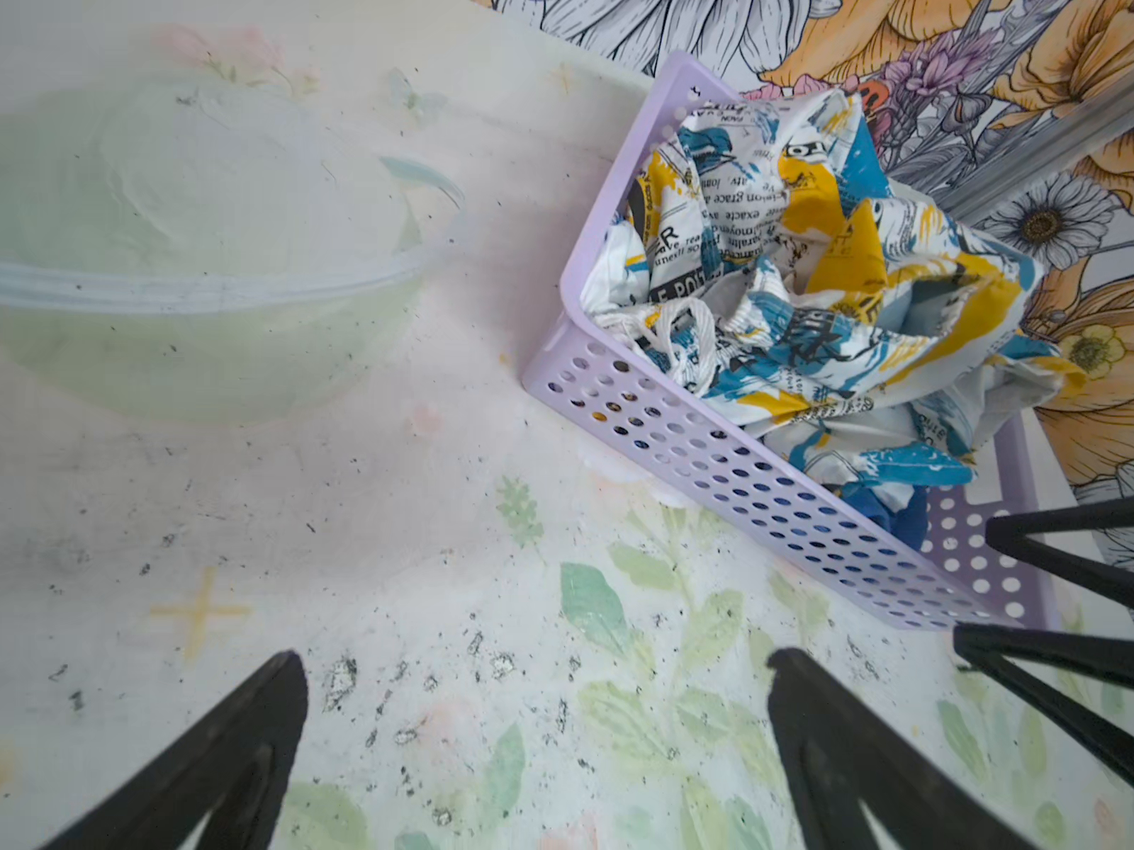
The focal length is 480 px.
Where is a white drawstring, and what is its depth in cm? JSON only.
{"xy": [626, 323], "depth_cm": 23.9}
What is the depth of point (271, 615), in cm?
19.3
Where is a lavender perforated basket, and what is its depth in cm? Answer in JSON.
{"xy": [584, 373], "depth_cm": 23.9}
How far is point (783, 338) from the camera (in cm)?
23.9
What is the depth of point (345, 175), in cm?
28.2
